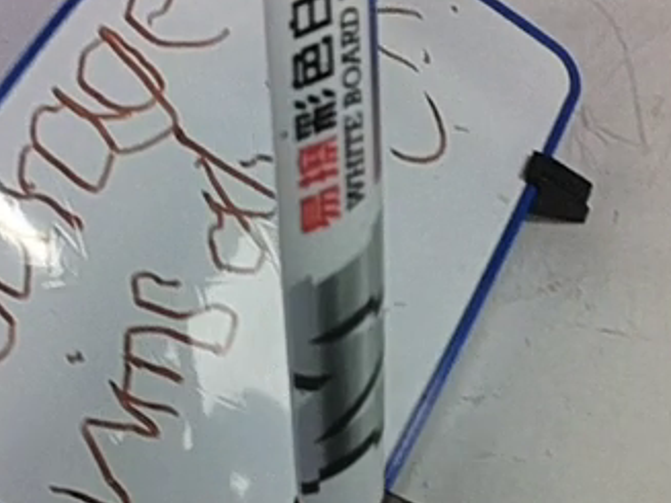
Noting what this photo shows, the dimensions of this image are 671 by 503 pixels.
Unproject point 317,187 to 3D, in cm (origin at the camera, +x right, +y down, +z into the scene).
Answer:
(-0.2, -0.6, 7.0)

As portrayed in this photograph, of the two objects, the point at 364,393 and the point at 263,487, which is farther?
the point at 263,487

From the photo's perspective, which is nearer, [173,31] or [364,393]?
[364,393]

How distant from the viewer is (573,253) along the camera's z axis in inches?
11.88

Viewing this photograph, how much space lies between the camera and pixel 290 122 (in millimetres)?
69

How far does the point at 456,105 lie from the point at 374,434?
9.41 inches

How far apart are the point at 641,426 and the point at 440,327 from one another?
0.088m

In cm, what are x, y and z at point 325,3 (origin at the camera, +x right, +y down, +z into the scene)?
(-0.1, -2.4, 6.5)

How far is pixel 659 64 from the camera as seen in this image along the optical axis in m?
0.338

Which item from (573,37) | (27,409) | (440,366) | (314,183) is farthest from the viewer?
(573,37)

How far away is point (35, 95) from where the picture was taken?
9.99 inches

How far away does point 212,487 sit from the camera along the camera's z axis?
0.241 meters

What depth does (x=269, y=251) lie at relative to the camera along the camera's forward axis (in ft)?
0.879

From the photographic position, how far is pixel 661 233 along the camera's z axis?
281 mm

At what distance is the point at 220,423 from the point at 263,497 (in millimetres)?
32

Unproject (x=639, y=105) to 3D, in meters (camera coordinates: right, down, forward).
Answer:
(0.154, -0.077, 0.330)

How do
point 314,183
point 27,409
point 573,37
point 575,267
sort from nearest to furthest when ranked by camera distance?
point 314,183, point 27,409, point 575,267, point 573,37

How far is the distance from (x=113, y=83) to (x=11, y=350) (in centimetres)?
11.1

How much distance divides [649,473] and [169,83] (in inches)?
9.29

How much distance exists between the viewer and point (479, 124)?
29.7cm

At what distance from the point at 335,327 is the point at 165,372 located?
18.7 cm

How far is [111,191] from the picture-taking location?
255mm

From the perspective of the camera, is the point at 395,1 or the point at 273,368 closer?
the point at 273,368
